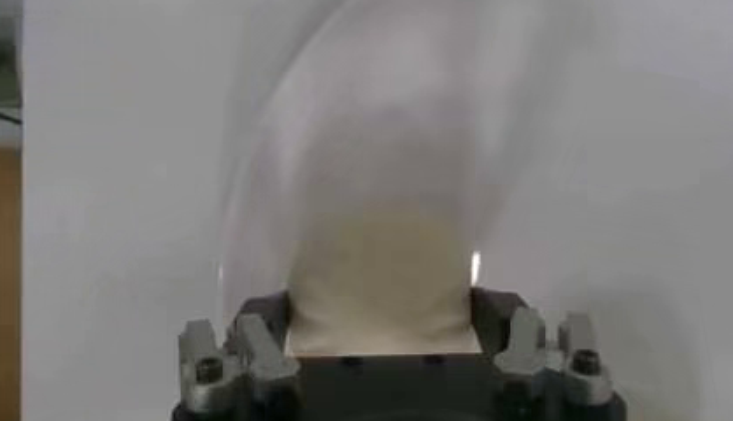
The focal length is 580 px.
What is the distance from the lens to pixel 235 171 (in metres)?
0.258

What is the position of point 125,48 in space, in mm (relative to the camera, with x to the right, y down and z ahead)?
(-109, -73, 256)

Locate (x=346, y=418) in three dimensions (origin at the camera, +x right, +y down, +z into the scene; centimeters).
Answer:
(-0.5, 5.0, 14.1)

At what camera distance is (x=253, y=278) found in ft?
0.780

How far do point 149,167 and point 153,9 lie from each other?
0.071 m

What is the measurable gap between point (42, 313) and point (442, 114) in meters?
0.201

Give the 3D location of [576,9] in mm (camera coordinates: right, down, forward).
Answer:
(87, -83, 234)

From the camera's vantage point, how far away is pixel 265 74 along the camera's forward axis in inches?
10.03

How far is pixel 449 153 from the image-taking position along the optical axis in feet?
0.809

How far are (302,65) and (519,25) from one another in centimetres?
9.2

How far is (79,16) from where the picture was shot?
0.255 metres

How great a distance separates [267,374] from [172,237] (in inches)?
5.16

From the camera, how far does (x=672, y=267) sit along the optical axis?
25.0 centimetres

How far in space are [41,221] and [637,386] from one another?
27.6 cm

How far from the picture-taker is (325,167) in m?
0.240

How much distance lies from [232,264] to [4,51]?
818 mm

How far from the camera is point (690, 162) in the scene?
24.5 cm

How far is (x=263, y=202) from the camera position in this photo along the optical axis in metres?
0.235
